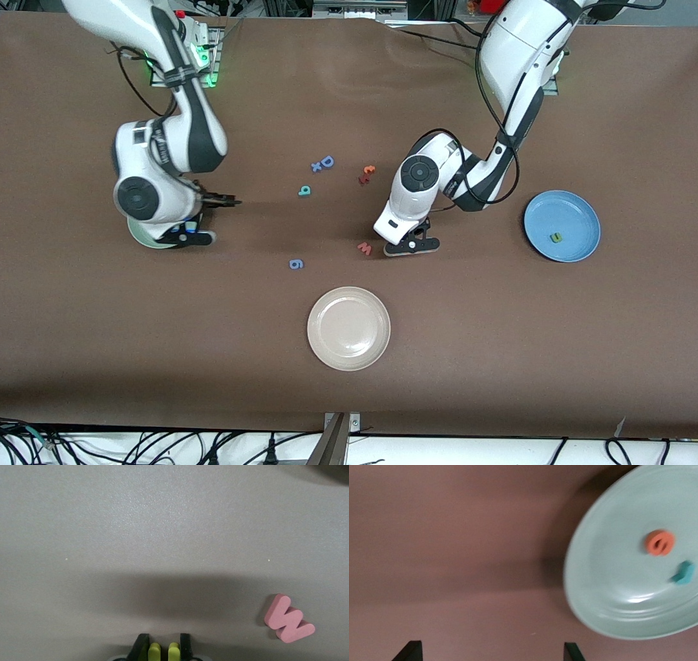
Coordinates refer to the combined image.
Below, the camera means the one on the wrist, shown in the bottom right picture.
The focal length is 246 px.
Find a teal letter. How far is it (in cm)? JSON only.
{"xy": [684, 572], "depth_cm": 25.3}
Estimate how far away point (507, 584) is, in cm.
25.9
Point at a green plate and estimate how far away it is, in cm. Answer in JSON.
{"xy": [605, 590], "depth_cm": 26.0}
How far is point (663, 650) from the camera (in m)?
0.322
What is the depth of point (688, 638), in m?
0.314
